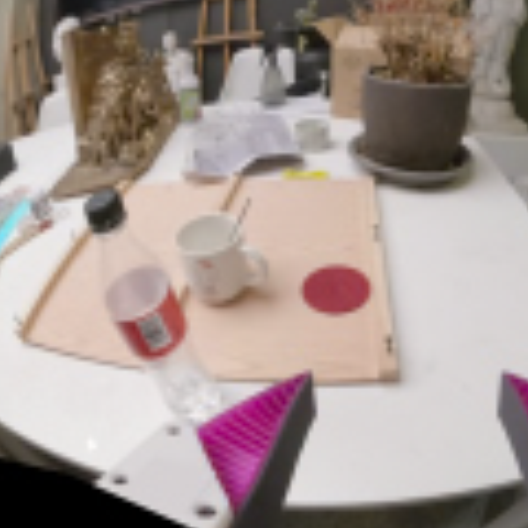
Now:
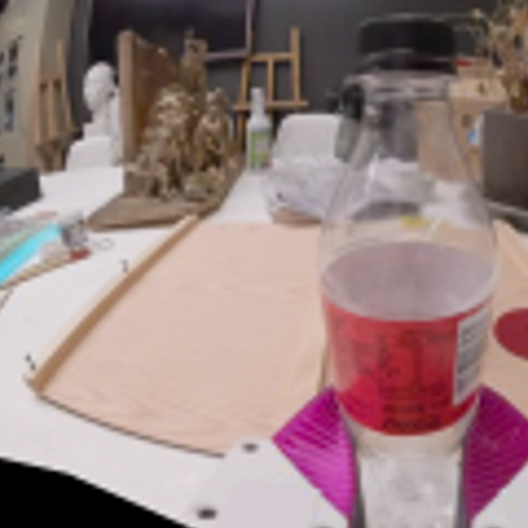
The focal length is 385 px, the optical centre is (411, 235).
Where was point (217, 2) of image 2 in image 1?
out of view
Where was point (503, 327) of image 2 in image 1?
[311, 281]
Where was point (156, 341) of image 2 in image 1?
[91, 292]
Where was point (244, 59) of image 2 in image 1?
out of view
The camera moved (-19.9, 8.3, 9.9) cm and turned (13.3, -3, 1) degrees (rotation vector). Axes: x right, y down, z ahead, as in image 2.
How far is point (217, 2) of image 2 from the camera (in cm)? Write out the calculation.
In image 1: out of view, so can't triangulate
Depth: about 203.1 cm
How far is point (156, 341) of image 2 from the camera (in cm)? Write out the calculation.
In image 1: (91, 292)
Lens distortion: too large to triangulate
Depth: about 30.6 cm
